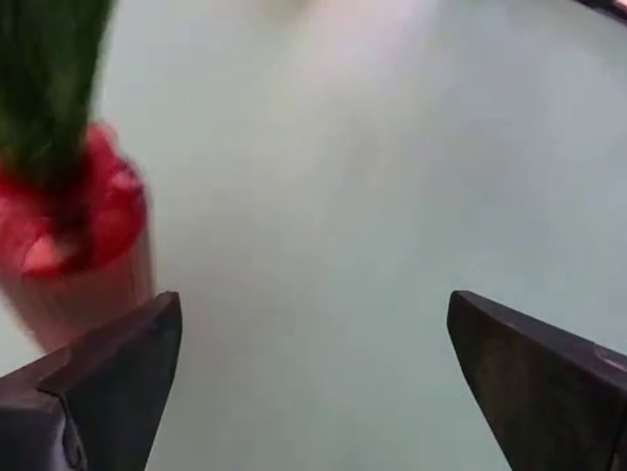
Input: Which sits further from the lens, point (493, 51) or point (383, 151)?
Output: point (493, 51)
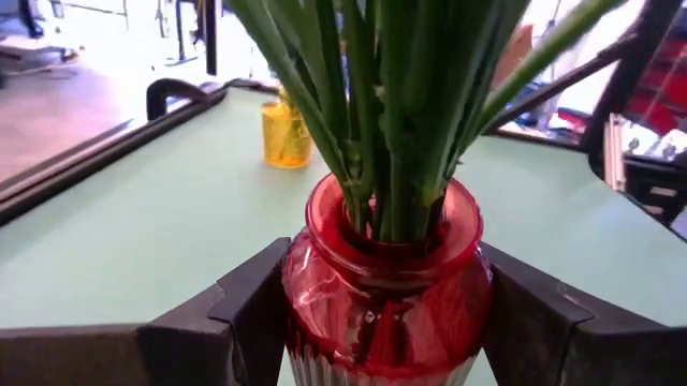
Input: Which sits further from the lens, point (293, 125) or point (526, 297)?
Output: point (293, 125)
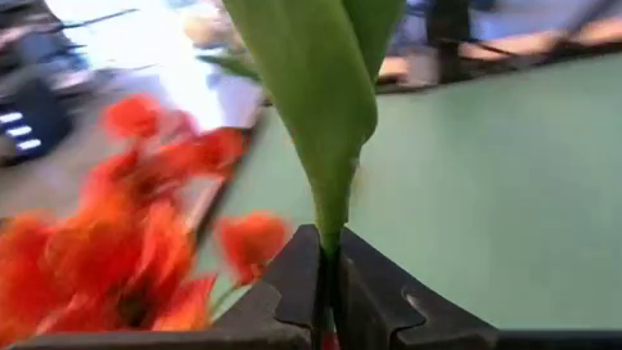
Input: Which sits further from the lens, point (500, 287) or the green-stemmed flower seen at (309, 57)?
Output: point (500, 287)
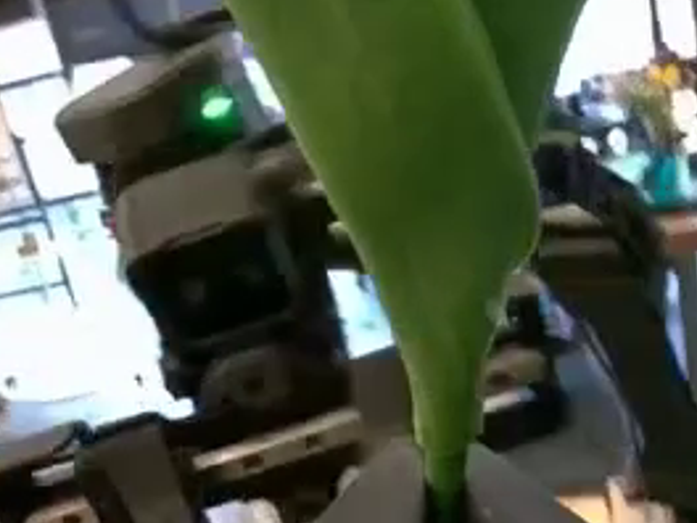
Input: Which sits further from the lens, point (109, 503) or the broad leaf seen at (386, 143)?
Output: point (109, 503)
